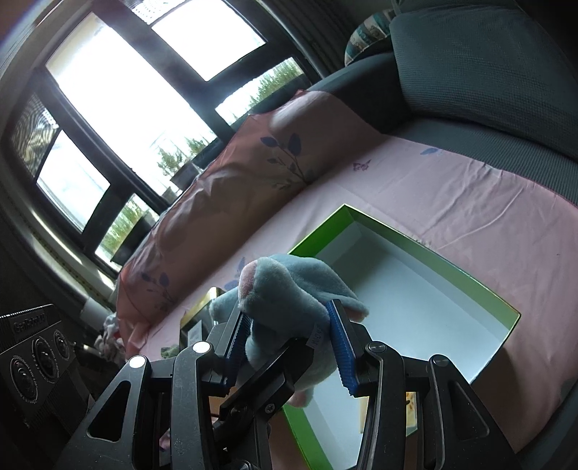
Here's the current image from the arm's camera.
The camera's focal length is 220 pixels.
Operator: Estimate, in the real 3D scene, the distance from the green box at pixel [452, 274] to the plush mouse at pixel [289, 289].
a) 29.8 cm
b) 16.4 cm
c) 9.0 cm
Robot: b
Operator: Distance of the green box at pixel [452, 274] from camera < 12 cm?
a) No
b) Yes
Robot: a
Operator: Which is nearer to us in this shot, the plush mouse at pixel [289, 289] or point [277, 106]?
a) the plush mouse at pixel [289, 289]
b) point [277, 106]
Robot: a
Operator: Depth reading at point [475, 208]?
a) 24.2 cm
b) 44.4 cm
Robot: a
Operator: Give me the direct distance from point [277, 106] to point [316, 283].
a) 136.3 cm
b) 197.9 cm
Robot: a
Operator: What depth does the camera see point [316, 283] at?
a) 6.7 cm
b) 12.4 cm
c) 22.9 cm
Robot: b
